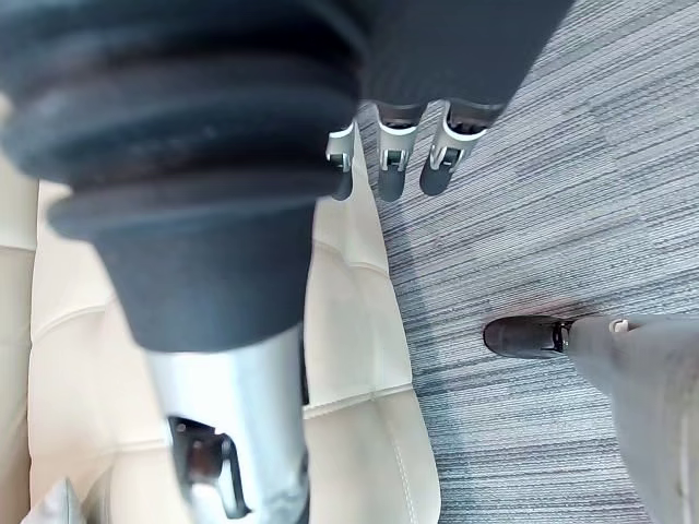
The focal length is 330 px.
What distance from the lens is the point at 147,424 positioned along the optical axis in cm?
35.6

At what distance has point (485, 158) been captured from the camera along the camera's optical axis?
1.989 ft

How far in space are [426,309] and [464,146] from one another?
0.515 m

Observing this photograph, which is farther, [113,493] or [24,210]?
[24,210]

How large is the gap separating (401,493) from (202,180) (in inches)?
16.65

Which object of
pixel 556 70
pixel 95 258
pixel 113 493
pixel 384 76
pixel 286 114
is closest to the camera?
pixel 286 114

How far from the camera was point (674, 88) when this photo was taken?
0.479 meters

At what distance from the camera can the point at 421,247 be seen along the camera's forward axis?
646 millimetres

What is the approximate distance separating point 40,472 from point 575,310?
2.756ft

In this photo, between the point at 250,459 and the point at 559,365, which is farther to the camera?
the point at 559,365

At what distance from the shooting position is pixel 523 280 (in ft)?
1.789

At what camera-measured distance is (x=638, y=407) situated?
21.2 centimetres

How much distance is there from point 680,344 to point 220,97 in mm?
279

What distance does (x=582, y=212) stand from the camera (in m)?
0.518

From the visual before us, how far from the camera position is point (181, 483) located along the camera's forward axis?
0.062 m

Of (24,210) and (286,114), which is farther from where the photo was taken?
(24,210)

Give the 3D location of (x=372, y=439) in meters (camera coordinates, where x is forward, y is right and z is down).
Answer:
(0.361, 0.036, 0.182)

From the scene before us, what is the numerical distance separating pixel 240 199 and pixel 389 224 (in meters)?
0.663

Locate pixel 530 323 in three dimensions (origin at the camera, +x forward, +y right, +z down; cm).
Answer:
(51.9, 30.0, 7.9)

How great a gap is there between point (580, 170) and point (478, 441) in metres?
0.483

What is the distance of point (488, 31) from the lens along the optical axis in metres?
0.064

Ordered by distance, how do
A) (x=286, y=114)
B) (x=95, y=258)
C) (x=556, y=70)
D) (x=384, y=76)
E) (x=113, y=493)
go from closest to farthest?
(x=286, y=114) → (x=384, y=76) → (x=113, y=493) → (x=95, y=258) → (x=556, y=70)

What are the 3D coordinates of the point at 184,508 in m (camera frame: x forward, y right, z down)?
(0.310, -0.149, 0.223)
